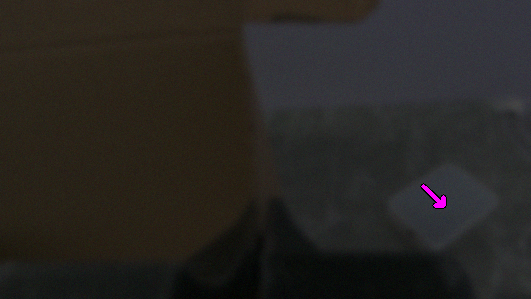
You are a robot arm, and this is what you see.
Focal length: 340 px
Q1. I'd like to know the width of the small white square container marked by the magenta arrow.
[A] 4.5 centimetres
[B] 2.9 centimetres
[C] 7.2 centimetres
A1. [C]

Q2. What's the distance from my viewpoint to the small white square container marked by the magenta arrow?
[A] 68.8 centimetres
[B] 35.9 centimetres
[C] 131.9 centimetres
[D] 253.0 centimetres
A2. [B]

